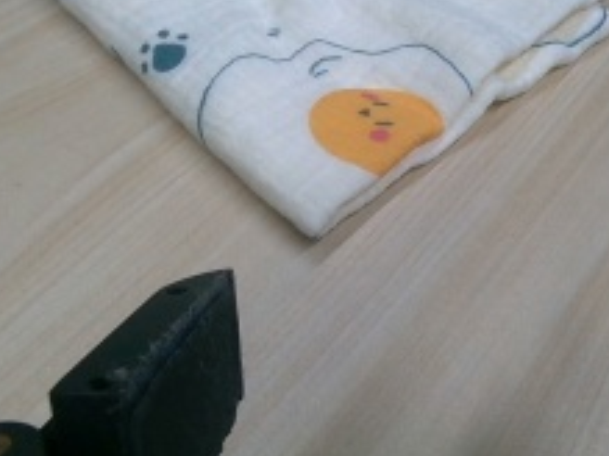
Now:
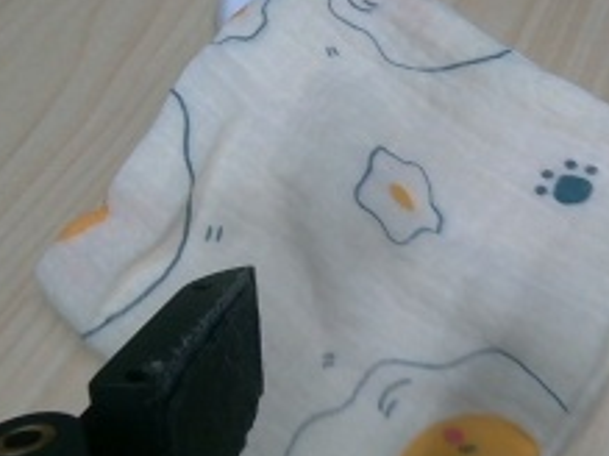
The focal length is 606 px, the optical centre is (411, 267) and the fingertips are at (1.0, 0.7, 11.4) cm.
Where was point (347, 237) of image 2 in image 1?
out of view
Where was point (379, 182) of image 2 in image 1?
out of view
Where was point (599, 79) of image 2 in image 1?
out of view
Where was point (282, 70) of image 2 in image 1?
out of view
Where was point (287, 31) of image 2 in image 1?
out of view
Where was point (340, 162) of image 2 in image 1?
out of view
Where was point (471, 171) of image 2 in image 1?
out of view
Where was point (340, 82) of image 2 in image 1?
out of view
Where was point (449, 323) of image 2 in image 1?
[383, 26]
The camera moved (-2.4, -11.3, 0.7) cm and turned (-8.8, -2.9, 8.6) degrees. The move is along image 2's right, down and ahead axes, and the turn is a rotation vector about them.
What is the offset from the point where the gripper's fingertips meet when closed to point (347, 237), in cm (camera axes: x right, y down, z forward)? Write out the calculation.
Same point in image 1: out of view, so can't triangulate
Depth by eye ≈ 17.7 cm
Right of the camera = (x - centre x) · depth / focal length = (347 - 411) · 17.7 / 606 = -1.9 cm
Down from the camera = (y - centre y) · depth / focal length = (237 - 267) · 17.7 / 606 = -0.9 cm
From the fingertips = (right, down, depth) - fingertips = (-1.9, -0.9, 17.7) - (1.0, 0.7, 11.4) = (-2.9, -1.6, 6.3) cm
Between the fingers? no
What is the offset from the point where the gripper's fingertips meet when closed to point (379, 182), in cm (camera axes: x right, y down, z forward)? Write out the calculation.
Same point in image 1: out of view, so can't triangulate
Depth by eye ≈ 18.1 cm
Right of the camera = (x - centre x) · depth / focal length = (379 - 411) · 18.1 / 606 = -1.0 cm
Down from the camera = (y - centre y) · depth / focal length = (182 - 267) · 18.1 / 606 = -2.5 cm
From the fingertips = (right, down, depth) - fingertips = (-1.0, -2.5, 18.1) - (1.0, 0.7, 11.4) = (-2.0, -3.2, 6.7) cm
Between the fingers? no
